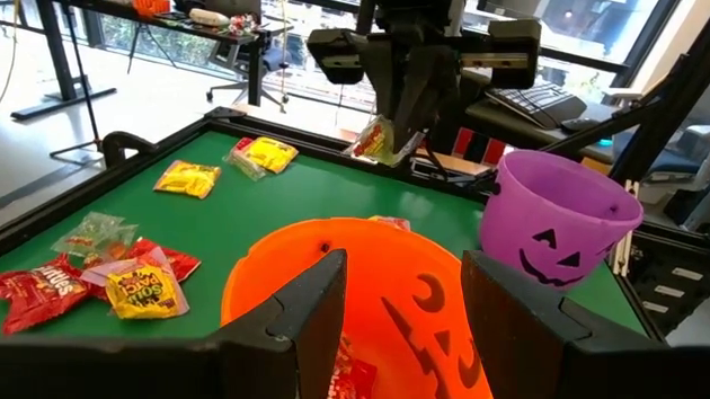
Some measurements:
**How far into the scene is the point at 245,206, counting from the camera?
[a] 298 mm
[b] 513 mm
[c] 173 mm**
b

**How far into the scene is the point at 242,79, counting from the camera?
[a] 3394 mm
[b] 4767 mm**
a

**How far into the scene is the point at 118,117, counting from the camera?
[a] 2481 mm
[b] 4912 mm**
a

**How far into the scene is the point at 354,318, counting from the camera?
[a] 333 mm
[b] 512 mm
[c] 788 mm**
a

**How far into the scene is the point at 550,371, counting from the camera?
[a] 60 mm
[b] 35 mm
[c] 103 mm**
a

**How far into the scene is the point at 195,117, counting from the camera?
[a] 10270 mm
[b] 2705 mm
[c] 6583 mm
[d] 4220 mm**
b

